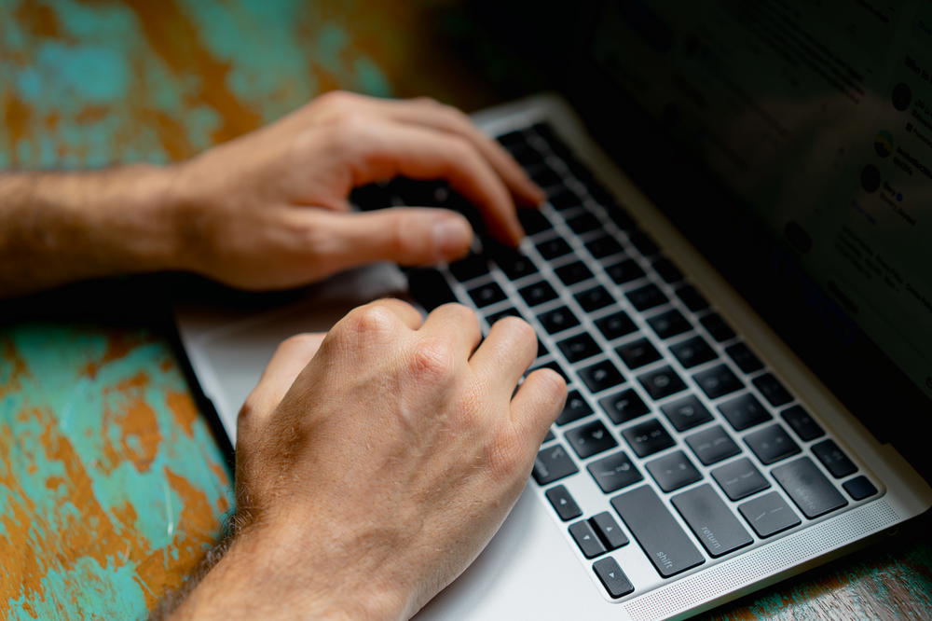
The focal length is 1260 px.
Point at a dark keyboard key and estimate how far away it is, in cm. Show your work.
Position in the image: (656, 531)
Edge pixels: (624, 492), (687, 569)
Apparent size = √((687 - 624)² + (569 - 492)²) = 99 px
True size ≈ 3.7 cm
Distance from the camera = focal length × true size / apparent size = 1260 × 3.7 / 99 = 47.1 cm
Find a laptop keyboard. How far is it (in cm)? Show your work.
Position in the image: (637, 380)
Edge pixels: (443, 183), (767, 541)
Apparent size = √((767 - 443)² + (541 - 183)²) = 483 px
True size ≈ 19.6 cm
Distance from the camera = focal length × true size / apparent size = 1260 × 19.6 / 483 = 51.1 cm
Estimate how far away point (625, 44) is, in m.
0.603
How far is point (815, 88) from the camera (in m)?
0.498
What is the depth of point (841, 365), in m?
0.507
